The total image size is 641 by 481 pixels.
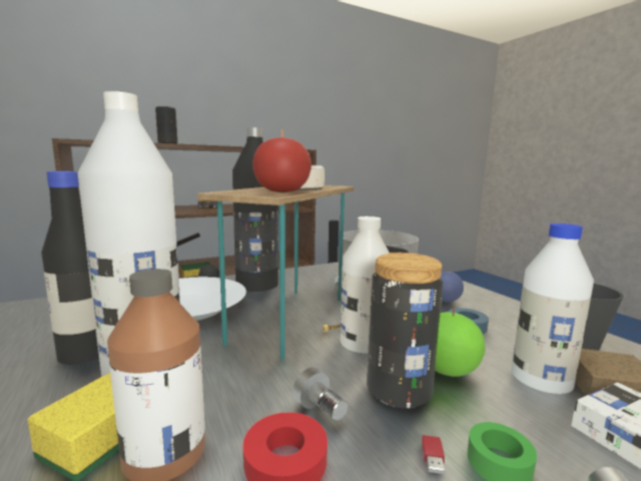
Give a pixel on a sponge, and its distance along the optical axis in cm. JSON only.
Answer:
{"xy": [76, 430], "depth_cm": 27.7}

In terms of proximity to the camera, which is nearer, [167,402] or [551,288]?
[167,402]

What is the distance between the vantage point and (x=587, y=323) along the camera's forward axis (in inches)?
18.82

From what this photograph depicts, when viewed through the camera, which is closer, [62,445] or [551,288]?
[62,445]

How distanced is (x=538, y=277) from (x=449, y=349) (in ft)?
0.41

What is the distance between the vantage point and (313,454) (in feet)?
0.93

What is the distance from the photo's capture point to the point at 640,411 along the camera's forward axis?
32.8cm

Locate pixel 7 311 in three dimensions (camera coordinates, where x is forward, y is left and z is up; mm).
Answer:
(586, 514, -116)

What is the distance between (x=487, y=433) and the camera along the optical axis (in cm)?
31.5

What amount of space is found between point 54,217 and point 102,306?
0.14 meters

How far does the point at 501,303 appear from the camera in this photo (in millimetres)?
666

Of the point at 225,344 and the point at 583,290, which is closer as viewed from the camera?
the point at 583,290

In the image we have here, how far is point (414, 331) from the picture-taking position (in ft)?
1.13

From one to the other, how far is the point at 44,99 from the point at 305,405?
2643 mm

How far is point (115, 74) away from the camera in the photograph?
2295 millimetres

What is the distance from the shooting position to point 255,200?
15.78 inches

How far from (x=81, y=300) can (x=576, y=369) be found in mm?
579

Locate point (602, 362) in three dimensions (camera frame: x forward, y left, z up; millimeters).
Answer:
(409, -324, -140)

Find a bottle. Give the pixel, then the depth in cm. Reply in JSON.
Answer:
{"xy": [124, 213], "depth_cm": 34.7}
